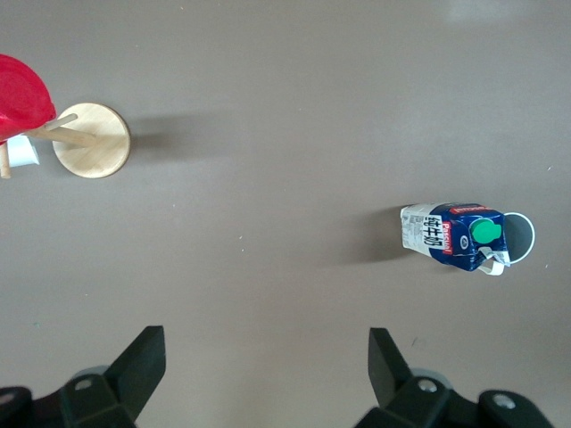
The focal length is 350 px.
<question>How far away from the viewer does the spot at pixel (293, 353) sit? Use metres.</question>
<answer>About 0.653 metres.</answer>
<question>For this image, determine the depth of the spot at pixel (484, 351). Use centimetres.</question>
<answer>About 66.9 centimetres.</answer>
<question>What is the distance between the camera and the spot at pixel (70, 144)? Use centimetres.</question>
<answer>About 57.7 centimetres.</answer>
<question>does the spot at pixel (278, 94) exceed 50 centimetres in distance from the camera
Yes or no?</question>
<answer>Yes.</answer>
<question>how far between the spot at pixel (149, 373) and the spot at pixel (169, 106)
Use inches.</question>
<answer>About 21.2 inches.</answer>
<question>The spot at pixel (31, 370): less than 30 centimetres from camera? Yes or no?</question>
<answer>No.</answer>
